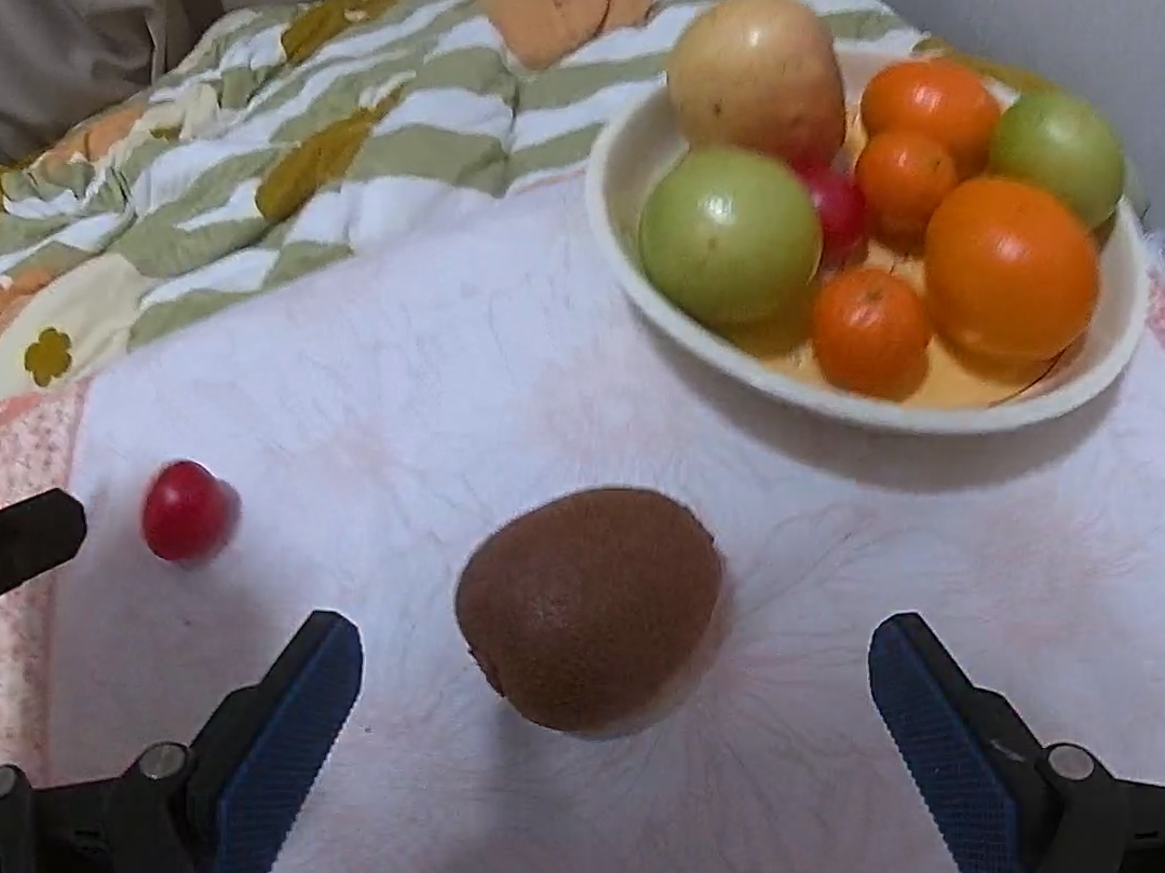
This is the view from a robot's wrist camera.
Input: Would the brown kiwi make it through a 11 centimetres-wide passage? Yes or no?
Output: yes
Input: Does the white bowl or the brown kiwi sit farther from the camera? Answer in a sentence.
Output: The white bowl is further.
Input: Between the brown kiwi at (586, 600) and the small red fruit at (185, 517), what's the distance? Answer in a sentence.
Output: That's roughly 14.5 centimetres.
Input: Could you estimate how far the small red fruit at (185, 517) is from the camera? Answer in a sentence.
Output: Its depth is about 18.7 centimetres.
